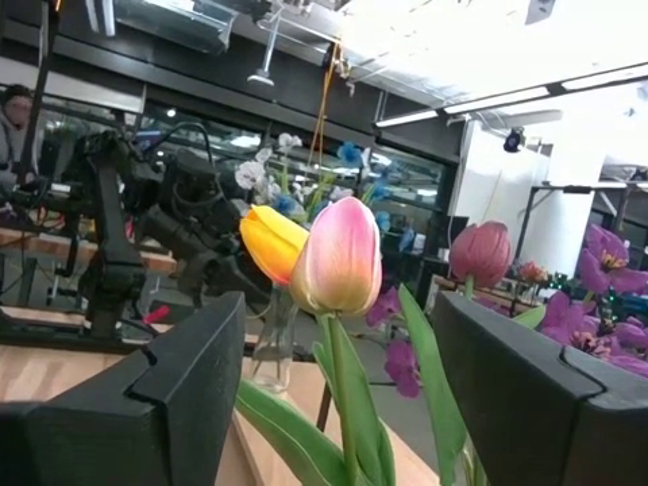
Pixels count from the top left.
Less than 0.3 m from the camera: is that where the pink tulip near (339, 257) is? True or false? True.
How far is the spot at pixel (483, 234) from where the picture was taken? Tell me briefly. 0.28 m or so.
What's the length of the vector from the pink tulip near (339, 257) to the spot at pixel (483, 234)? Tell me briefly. Estimated: 0.15 m.
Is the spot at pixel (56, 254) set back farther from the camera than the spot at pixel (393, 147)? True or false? False.
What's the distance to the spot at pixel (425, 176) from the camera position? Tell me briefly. Looks like 5.05 m.
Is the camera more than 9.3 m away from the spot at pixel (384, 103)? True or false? False.
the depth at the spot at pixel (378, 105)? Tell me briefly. Estimated at 4.88 m.
